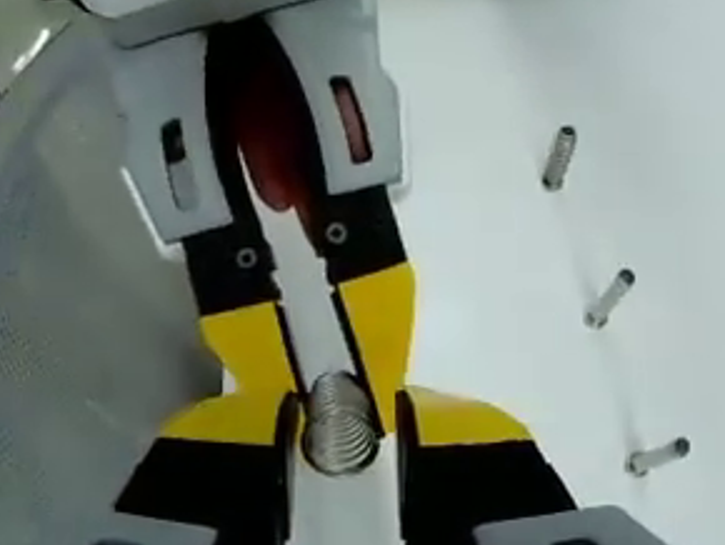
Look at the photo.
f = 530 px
Estimate the distance between the camera and the spot at pixel 158,363.
Around 37.4 cm.
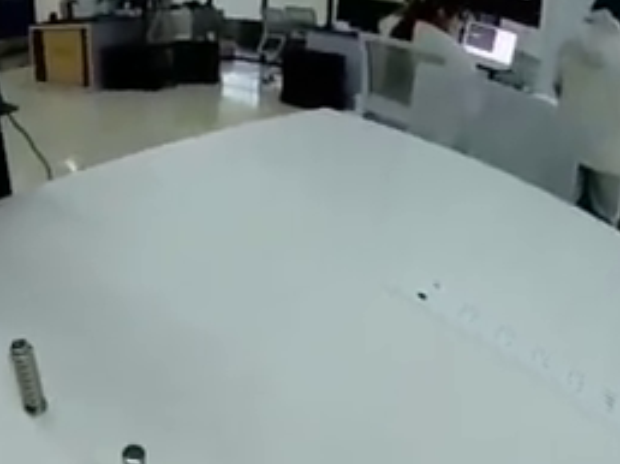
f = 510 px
Estimate the distance between the camera and the spot at pixel 537,232.
Around 74.9 cm.
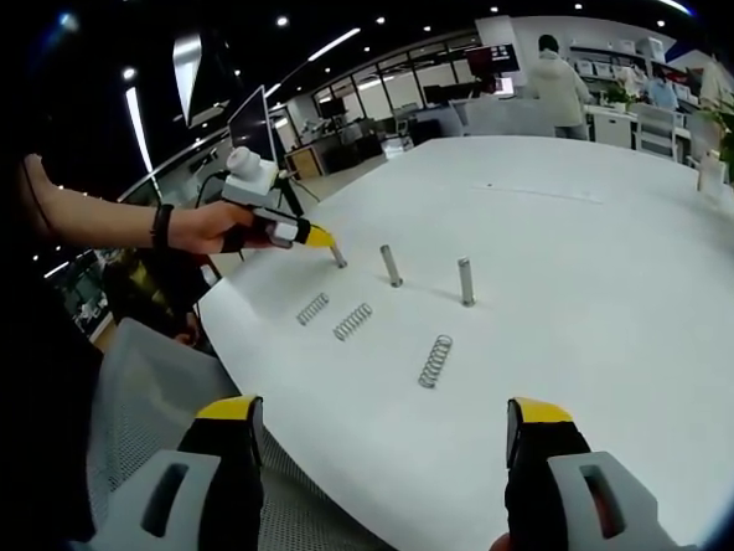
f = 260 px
Estimate the distance between the camera and the spot at pixel 495,489.
Around 12.4 cm.
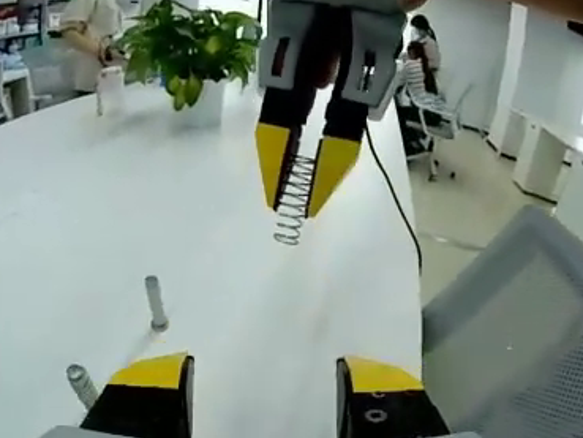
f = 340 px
Estimate the distance between the camera and the spot at pixel 234,11.
Around 66.2 cm.
